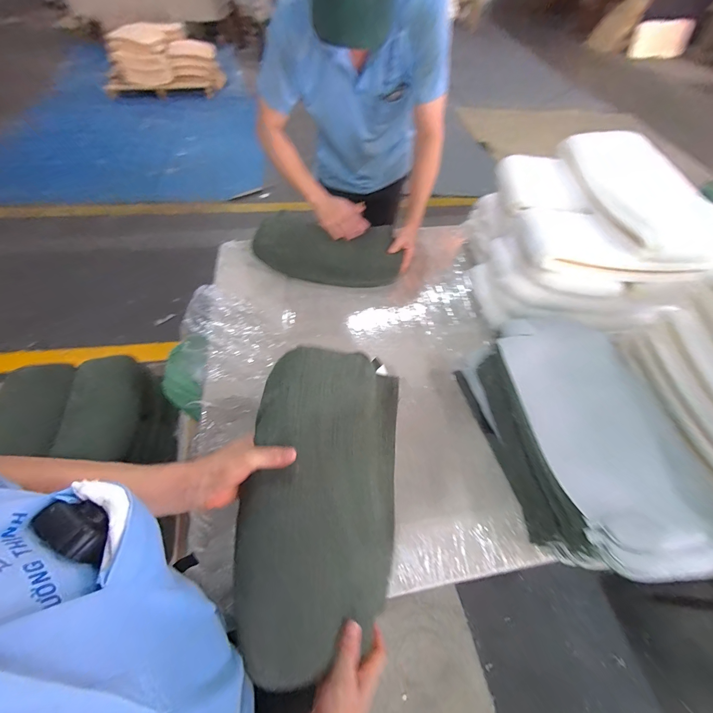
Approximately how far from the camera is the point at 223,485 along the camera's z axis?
1.416ft

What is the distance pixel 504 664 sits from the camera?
1.124 meters

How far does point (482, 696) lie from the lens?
101.3 cm

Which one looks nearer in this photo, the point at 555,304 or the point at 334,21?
the point at 334,21

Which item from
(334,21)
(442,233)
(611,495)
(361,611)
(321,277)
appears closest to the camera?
(361,611)

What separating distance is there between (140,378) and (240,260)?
0.562 metres

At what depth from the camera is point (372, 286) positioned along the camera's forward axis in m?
0.961

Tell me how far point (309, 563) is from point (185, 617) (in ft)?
0.583

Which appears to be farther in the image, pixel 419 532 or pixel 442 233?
pixel 442 233

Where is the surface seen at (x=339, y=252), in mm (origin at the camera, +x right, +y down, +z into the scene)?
(-50, -306, 955)

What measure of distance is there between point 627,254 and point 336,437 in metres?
0.720

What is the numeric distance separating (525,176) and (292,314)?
0.708m

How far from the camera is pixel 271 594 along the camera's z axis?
0.416 meters

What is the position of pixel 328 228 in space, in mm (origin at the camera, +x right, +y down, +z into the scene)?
(-82, -378, 960)

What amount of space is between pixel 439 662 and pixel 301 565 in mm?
1017

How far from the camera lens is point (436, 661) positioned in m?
1.066

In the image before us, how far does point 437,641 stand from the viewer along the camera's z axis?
1.088 m

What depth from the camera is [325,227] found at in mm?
962

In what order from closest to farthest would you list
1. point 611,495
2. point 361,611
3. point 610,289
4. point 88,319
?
point 361,611, point 611,495, point 610,289, point 88,319

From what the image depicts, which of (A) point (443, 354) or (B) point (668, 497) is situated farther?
(A) point (443, 354)

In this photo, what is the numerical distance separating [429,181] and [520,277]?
0.418m

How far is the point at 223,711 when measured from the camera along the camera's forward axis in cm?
26.3

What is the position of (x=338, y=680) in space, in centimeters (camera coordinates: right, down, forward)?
(-2.3, 40.2, 40.4)
